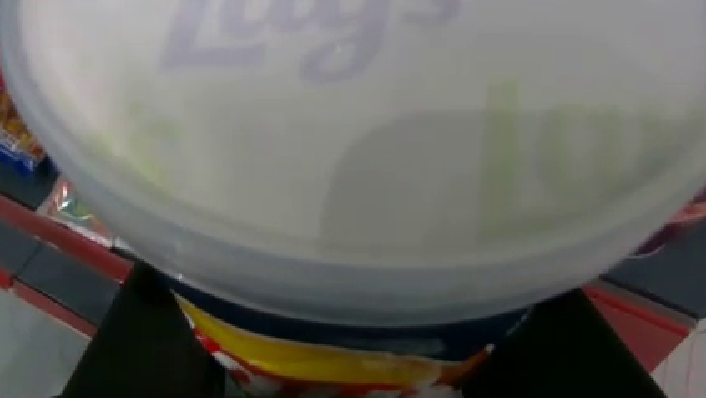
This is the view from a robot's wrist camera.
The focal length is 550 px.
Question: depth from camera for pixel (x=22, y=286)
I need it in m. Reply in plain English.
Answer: Pixel (x=22, y=286) has a depth from the camera of 1.085 m.

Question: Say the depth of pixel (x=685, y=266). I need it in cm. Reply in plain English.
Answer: Pixel (x=685, y=266) appears at a camera distance of 30.2 cm.

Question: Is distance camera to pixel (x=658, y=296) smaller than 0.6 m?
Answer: Yes.

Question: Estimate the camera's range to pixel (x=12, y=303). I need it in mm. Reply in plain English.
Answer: The estimated depth of pixel (x=12, y=303) from the camera is 1113 mm.

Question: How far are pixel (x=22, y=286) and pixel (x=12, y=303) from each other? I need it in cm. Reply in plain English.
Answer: Straight-line distance, pixel (x=22, y=286) to pixel (x=12, y=303): 6.4 cm.

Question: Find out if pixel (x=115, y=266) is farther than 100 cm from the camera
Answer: No.

